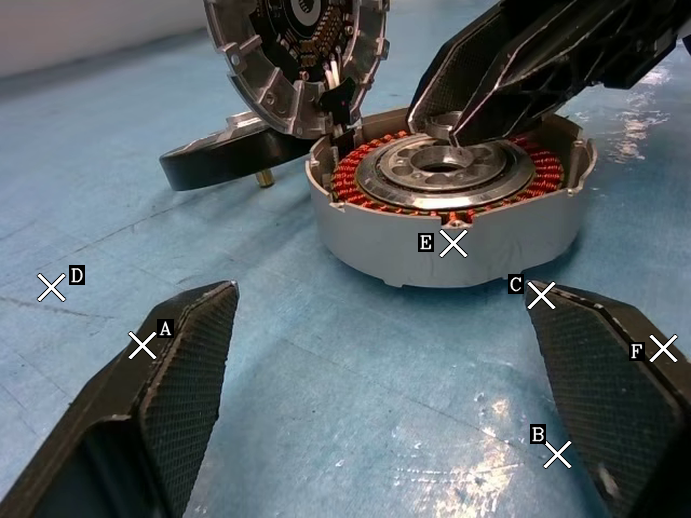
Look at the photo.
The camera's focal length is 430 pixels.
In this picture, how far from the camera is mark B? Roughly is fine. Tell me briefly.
Roughly 9 cm from the viewpoint.

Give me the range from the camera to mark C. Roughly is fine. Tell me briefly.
Around 9 cm.

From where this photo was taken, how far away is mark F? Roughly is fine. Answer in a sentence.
That's 7 cm.

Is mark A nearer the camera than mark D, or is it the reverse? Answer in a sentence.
Mark A is closest.

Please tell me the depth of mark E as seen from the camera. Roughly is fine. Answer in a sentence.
That's 11 cm.

